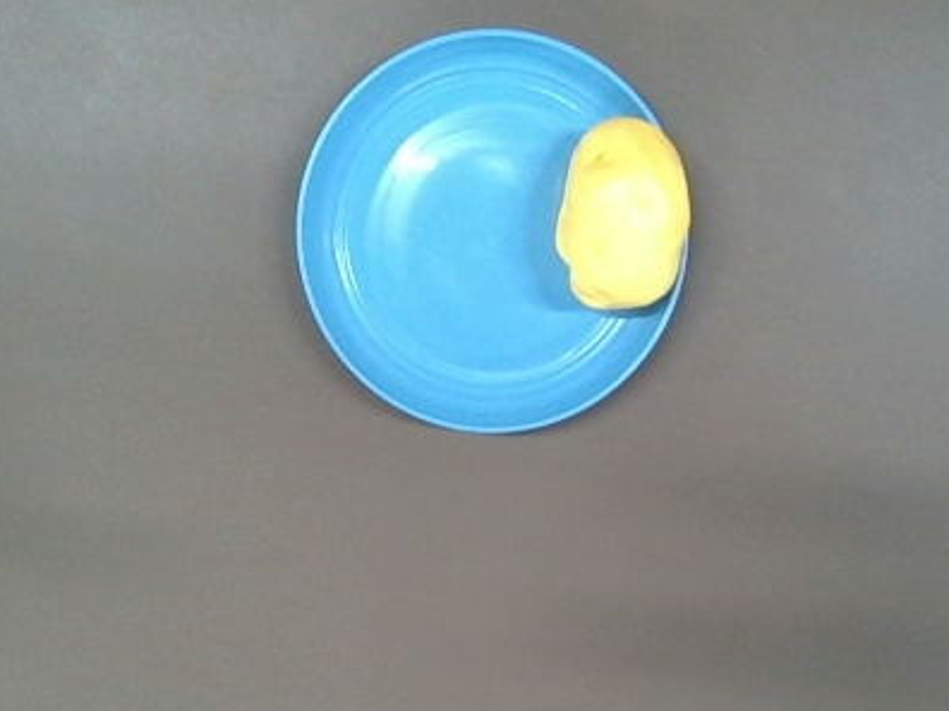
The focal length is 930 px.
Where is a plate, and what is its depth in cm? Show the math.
Location: (444, 302)
Edges: (442, 36), (529, 429)
Span in the image = sqrt((529 - 442)^2 + (429 - 36)^2) = 403 px
Physical span: about 20.1 cm
Distance = focal length * physical span / span in the image = 930 * 20.1 / 403 = 46.4 cm
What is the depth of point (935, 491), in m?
0.524
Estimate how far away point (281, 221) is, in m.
0.495
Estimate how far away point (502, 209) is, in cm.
48.7
